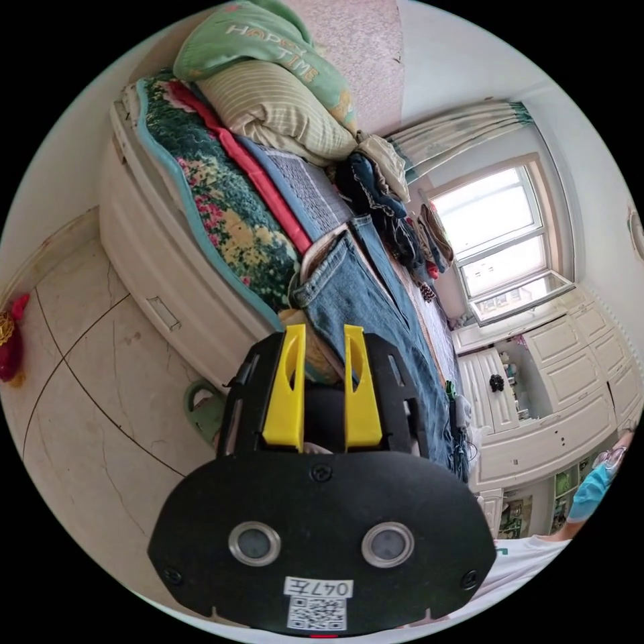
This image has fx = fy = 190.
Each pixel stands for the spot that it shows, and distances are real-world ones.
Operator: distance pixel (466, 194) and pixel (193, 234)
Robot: about 3.782 m
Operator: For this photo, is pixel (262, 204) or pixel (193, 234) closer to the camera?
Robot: pixel (193, 234)
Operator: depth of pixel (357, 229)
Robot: about 0.533 m
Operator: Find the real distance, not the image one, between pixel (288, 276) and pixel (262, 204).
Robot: about 0.130 m
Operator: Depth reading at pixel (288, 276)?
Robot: about 0.282 m
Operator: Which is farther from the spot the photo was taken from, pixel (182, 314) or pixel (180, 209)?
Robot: pixel (182, 314)
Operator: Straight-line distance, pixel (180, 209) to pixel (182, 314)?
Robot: about 0.314 m
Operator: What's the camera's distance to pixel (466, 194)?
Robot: about 2.100 m
